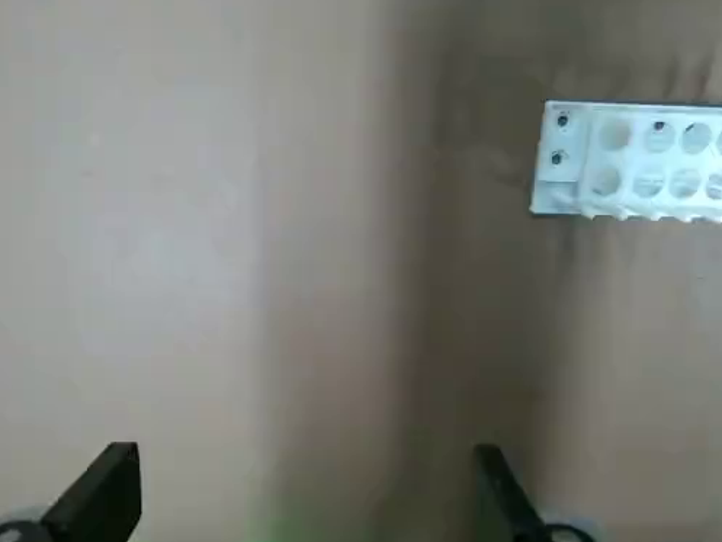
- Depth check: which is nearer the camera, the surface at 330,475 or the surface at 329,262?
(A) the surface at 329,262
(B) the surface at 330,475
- A
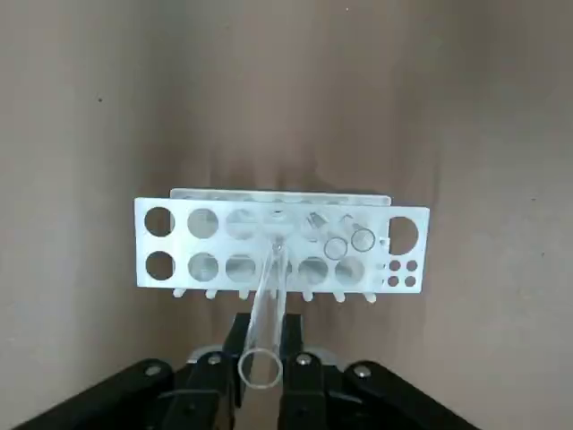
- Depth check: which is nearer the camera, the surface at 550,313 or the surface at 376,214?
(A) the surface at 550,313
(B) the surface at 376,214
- B
